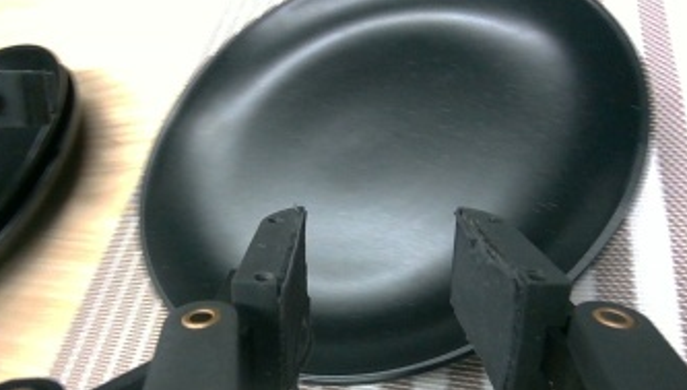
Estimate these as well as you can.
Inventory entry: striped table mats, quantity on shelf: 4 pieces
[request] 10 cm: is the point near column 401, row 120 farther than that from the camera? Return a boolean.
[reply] true
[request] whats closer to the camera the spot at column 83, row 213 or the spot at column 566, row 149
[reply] The spot at column 566, row 149 is the nearer one.
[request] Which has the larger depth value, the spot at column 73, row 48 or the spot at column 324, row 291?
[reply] The farther one is the spot at column 73, row 48.
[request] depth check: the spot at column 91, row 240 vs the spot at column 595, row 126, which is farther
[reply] That's the spot at column 91, row 240.
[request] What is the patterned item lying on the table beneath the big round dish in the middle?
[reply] It is a striped woven placemat.
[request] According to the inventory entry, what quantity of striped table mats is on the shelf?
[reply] The entry lists 4 pieces.
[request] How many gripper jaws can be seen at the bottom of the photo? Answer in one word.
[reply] Two
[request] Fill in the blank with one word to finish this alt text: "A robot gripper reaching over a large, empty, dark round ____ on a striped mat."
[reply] Plate
